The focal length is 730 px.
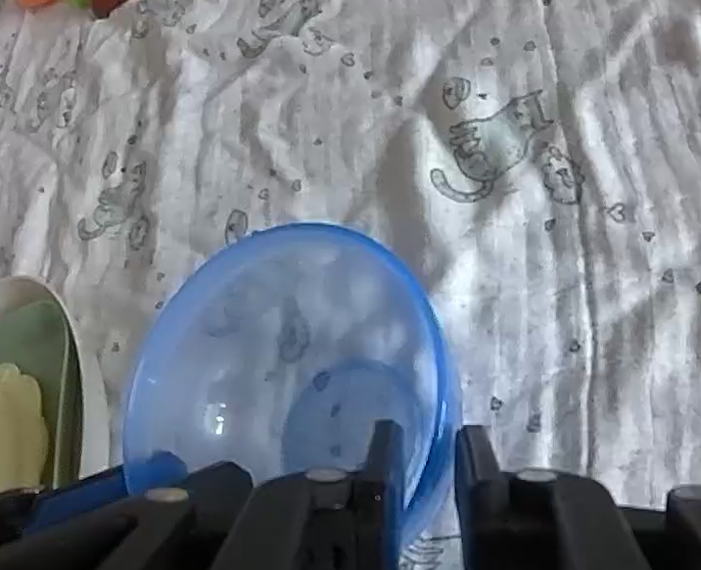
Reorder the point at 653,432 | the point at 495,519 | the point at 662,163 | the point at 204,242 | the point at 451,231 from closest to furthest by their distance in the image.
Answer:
the point at 495,519
the point at 653,432
the point at 662,163
the point at 451,231
the point at 204,242

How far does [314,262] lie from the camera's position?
0.186 meters

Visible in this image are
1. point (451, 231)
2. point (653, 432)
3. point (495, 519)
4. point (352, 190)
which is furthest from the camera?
point (352, 190)

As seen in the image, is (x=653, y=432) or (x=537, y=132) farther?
(x=537, y=132)

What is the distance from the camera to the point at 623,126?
215 mm

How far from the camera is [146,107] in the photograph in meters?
0.352

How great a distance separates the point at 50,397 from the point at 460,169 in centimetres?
19.5

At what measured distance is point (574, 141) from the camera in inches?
8.71

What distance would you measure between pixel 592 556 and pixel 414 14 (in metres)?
0.253

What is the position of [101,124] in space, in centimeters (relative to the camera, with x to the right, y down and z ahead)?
(-13.6, -8.5, 37.2)

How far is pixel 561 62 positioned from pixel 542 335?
0.099 m

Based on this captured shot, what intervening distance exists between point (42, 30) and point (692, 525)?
0.529m

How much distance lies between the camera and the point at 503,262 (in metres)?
0.218

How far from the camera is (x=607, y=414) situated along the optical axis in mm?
186

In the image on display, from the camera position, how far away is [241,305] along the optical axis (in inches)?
7.64

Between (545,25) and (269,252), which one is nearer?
(269,252)

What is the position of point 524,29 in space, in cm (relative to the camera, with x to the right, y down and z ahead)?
(6.3, -9.4, 25.1)

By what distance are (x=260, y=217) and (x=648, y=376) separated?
15.7 cm

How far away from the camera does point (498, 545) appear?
0.318ft

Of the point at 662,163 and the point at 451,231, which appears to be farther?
the point at 451,231

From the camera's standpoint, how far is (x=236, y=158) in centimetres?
30.1

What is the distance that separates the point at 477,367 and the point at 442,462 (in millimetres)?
60

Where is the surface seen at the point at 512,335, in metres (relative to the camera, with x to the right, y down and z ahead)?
(0.047, 0.015, 0.209)
